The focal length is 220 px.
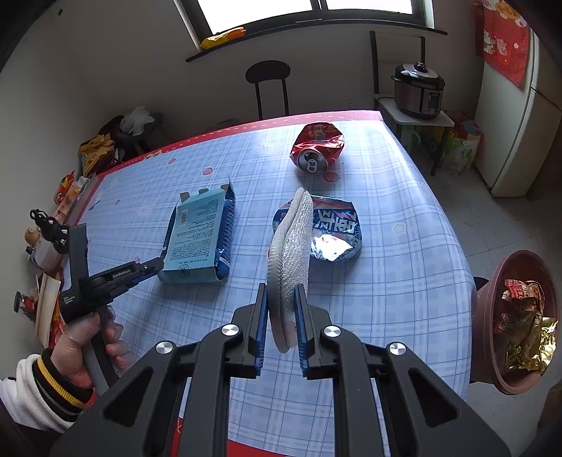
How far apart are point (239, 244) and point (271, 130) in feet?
0.990

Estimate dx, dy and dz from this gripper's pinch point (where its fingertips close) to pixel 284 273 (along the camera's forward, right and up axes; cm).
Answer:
(-1.9, 0.1, 1.6)

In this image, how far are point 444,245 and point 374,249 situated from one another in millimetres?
93

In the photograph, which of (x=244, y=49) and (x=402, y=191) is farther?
(x=244, y=49)

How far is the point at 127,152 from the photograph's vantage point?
100.3 cm

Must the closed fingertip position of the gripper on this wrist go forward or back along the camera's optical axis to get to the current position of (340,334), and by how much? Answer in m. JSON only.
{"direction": "back", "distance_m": 0.057}

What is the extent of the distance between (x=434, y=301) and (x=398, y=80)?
1.050 meters

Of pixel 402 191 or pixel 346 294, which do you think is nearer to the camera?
pixel 346 294

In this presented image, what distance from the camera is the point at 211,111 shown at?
3.860ft

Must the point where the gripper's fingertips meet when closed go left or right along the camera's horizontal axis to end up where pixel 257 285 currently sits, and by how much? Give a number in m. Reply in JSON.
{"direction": "left", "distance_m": 0.030}

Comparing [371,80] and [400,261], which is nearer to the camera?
[400,261]

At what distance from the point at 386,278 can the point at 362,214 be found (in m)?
0.100

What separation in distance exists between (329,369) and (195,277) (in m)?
0.265

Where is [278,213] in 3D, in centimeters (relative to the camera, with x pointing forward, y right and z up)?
(30.3, -0.1, 2.9)

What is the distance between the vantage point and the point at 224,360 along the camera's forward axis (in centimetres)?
6.0

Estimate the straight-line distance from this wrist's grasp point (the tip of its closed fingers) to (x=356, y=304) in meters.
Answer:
0.143

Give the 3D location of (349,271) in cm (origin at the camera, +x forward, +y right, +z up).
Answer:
(25.5, 8.6, -4.7)

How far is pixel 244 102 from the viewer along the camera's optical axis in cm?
114.2

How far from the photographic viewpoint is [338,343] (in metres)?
0.067

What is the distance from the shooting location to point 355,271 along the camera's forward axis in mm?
253

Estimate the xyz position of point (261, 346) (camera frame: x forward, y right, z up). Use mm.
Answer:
(72, -7, -42)

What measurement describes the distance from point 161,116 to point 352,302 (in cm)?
145.5

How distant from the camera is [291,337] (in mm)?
114

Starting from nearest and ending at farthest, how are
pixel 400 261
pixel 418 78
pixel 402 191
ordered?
pixel 400 261
pixel 402 191
pixel 418 78

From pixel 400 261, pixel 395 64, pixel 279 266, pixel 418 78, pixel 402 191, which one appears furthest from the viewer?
pixel 395 64

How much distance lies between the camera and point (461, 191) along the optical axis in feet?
3.293

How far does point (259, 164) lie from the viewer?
1.343 feet
